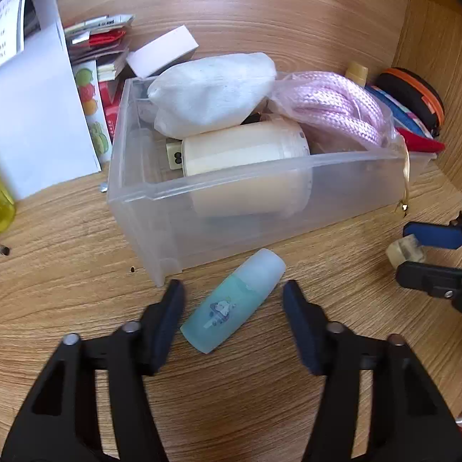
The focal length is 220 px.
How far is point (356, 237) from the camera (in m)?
0.16
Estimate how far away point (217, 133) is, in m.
0.11
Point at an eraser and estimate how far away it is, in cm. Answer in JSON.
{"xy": [405, 248], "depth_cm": 11.0}
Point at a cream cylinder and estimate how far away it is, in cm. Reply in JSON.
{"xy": [240, 145], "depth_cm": 10.7}
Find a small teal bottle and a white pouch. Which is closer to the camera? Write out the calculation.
Small teal bottle: pixel (234, 306), depth ≈ 10.8 cm
White pouch: pixel (213, 92), depth ≈ 8.7 cm
Depths: 8.7 < 10.8
Closer to the camera: white pouch
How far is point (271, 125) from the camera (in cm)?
10.9
